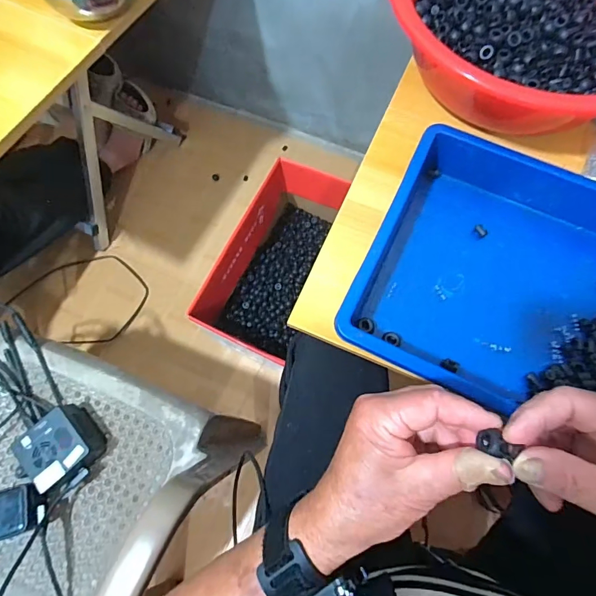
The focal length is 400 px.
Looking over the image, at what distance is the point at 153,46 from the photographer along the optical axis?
1.031m

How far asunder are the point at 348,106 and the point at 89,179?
1.968 feet

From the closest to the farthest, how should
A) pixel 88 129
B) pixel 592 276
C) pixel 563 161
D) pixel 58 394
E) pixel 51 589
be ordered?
pixel 592 276, pixel 563 161, pixel 51 589, pixel 58 394, pixel 88 129

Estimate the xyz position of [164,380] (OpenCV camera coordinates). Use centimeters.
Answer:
(-28.6, 17.5, 90.5)

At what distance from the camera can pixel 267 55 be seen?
86.7 cm

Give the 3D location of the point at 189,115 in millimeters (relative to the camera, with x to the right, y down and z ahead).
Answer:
(-303, -524, 1118)

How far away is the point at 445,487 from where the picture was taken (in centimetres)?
23.1

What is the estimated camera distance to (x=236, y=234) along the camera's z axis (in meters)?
0.778

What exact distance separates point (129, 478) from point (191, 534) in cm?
31.7

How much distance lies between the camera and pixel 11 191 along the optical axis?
783 millimetres

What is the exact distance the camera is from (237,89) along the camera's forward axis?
1009mm

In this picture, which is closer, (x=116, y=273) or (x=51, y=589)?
(x=51, y=589)

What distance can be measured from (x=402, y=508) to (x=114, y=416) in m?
0.470

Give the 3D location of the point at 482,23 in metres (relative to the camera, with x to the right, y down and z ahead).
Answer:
(0.208, -0.308, 0.408)

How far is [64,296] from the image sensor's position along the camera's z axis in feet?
3.269

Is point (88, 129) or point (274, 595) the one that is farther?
point (88, 129)

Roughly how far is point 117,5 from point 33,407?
56.3cm

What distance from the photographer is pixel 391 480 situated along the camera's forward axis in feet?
0.770

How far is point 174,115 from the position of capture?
3.713ft

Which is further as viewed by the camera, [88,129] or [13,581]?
[88,129]

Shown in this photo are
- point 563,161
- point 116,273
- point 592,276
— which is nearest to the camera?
point 592,276

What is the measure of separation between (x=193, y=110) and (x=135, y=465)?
3.087 feet

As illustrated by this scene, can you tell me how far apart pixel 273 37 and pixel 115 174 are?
51.8 cm
